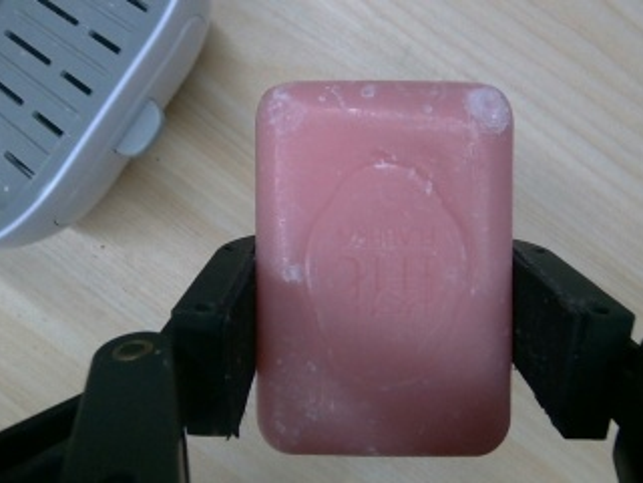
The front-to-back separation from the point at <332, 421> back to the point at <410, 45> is 9.7 centimeters.
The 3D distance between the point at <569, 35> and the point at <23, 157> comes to 21.4 centimeters.
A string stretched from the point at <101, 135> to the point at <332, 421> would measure 10.1 centimeters.
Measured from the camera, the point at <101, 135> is 12.7 centimeters away.
